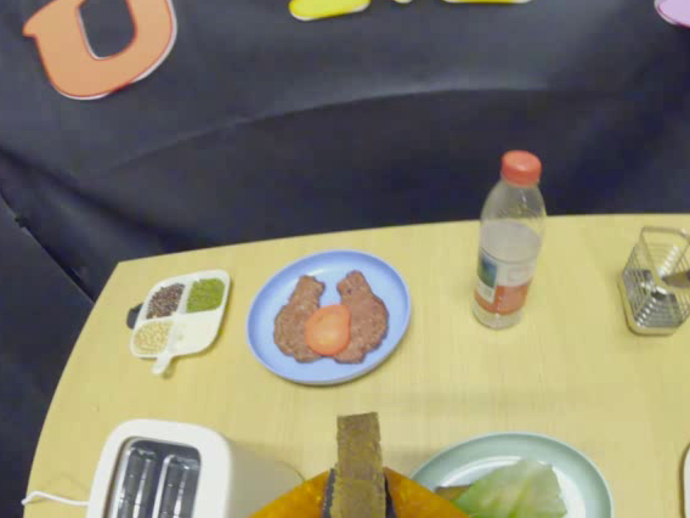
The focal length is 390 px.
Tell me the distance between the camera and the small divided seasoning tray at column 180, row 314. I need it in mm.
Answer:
Approx. 531mm.
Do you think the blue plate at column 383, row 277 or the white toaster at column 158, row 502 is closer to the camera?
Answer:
The white toaster.
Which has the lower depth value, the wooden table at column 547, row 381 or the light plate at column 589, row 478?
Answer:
The light plate.
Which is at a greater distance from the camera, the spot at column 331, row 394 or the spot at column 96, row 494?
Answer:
The spot at column 331, row 394.
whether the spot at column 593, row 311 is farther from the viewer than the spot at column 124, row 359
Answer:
No.
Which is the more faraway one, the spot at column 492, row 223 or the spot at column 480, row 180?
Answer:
The spot at column 480, row 180.
